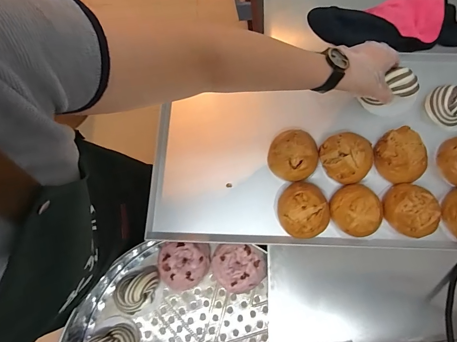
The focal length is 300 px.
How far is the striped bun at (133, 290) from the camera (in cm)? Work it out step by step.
Opposite edges: (114, 303), (159, 272)
Actual size ≈ 10.9 cm
Size in the image = √((159 − 114)² + (303 − 272)²) = 55 px
Distance = focal length × actual size / size in the image = 300 × 10.9 / 55 = 59.5 cm
